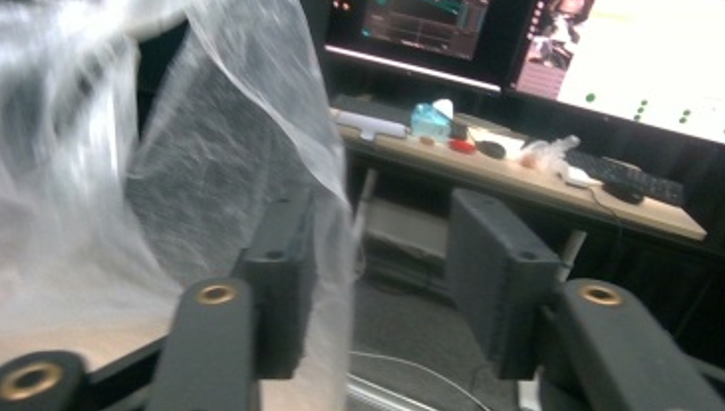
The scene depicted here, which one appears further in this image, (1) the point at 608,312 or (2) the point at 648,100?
(2) the point at 648,100

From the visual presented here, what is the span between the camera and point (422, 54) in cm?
141.7

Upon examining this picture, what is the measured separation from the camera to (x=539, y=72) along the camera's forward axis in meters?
1.34

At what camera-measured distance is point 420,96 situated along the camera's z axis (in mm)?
1525

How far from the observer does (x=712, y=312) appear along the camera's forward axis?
37.10 inches

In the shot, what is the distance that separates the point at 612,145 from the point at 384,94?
80.5 centimetres

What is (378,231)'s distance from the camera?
67.44 inches

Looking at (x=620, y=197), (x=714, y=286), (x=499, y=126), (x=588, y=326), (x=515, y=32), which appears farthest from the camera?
(x=499, y=126)

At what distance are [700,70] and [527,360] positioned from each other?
1425 mm

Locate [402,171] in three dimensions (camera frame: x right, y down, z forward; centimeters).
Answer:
(9.2, -7.8, 100.8)

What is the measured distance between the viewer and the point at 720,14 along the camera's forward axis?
1117mm

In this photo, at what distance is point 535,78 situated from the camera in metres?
1.35

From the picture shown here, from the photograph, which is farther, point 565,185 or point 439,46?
point 439,46

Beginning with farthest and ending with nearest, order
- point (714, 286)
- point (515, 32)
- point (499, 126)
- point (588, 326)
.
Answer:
point (499, 126) → point (515, 32) → point (714, 286) → point (588, 326)

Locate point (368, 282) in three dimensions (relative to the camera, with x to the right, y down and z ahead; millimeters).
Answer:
(25, 327, 1822)

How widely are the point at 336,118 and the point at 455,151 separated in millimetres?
342

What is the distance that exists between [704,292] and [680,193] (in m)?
0.33

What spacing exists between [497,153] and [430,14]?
51.9 centimetres

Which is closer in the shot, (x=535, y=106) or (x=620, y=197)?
(x=620, y=197)

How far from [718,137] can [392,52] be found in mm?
942

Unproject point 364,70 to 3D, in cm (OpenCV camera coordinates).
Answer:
(0.7, -48.8, 156.9)

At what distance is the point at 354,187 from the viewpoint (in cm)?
166.4

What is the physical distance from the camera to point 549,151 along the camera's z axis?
45.89 inches
